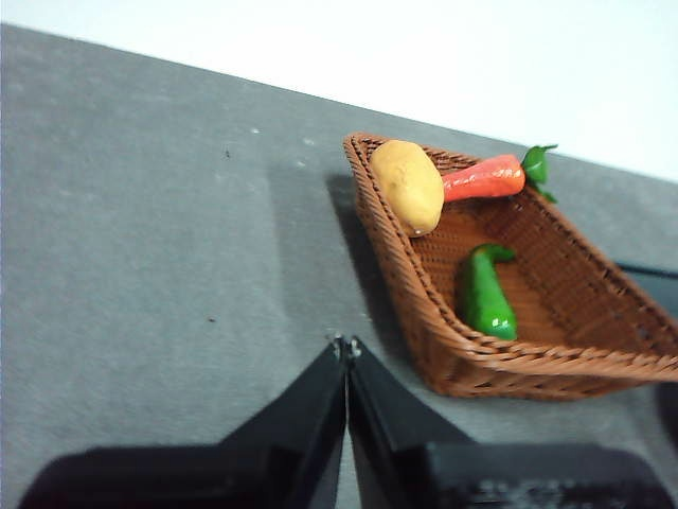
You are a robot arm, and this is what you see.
How much is the distance from point (638, 319) to the round tan potato located at (408, 186)? -> 19.0 cm
camera to the pepper located at (486, 294) distance pls -> 32.8 cm
Could you estimate how far the red-orange carrot located at (484, 179) is from the camera? -> 45.5 cm
What's the distance to point (234, 328) from the camera position? -> 29.0 cm
Let me know whether the brown wicker basket located at (423, 318) is farther from the camera than 38 cm. True or false? -> false
What's the depth of point (638, 319) in this frame? -> 33.6 cm
Looking at this photo, what's the depth of the round tan potato located at (408, 186)? -> 38.7 cm
what is distance between point (300, 475) and the pepper located at (486, 294) -> 27.6 cm
